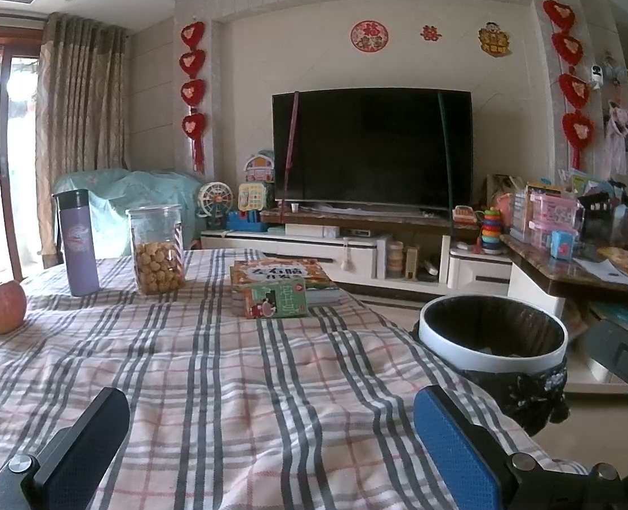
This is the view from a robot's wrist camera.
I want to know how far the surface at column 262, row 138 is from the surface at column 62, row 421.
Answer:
The surface at column 262, row 138 and the surface at column 62, row 421 sit about 7.6 feet from each other.
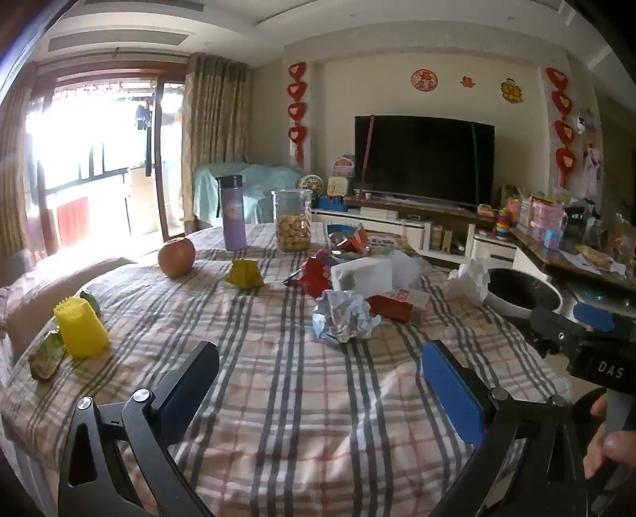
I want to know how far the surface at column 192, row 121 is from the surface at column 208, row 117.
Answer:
The surface at column 192, row 121 and the surface at column 208, row 117 sit about 0.7 feet from each other.
